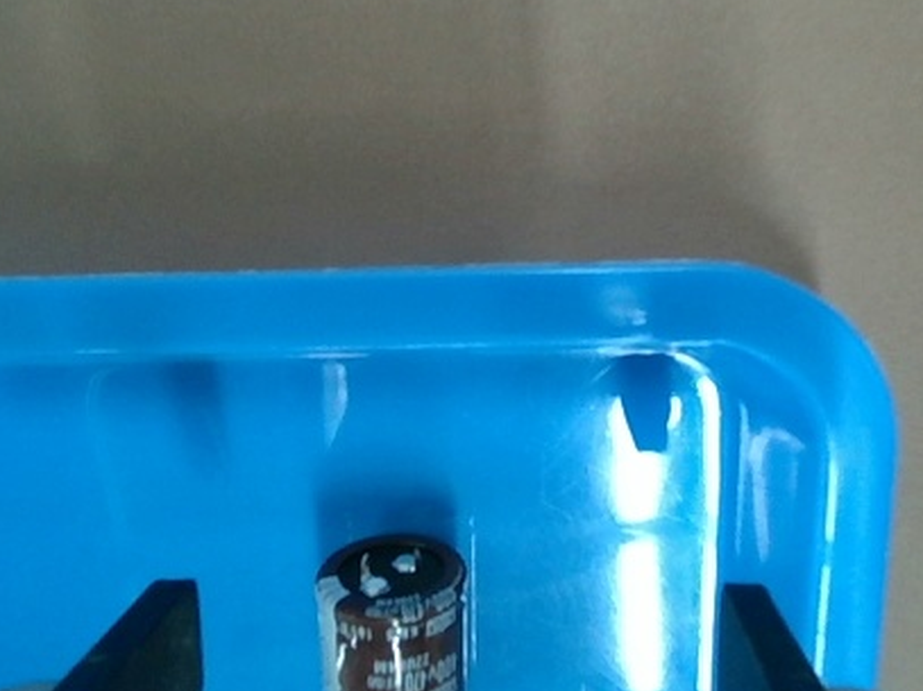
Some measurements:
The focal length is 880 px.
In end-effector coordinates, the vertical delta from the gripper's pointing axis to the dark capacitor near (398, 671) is 0.3 in down.
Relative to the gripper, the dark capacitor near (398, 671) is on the left.
